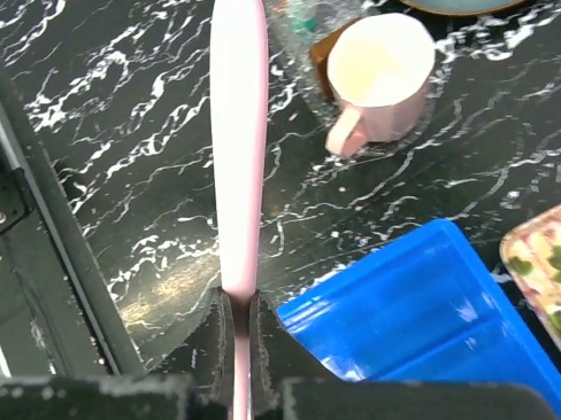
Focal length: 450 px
Q1. What's nearer the camera in this picture, the toothbrush at column 239, row 54 or the patterned tray at column 551, row 255? Tell me briefly.
A1. The toothbrush is the nearer one.

Q2. Compared to 7 inches, is the pink mug at column 382, row 56 wider? Answer yes or no.
A2. no

Q3. How much distance separates the camera from the pink mug at column 382, row 56? Tell me briefly.
A3. 14.5 inches or so.

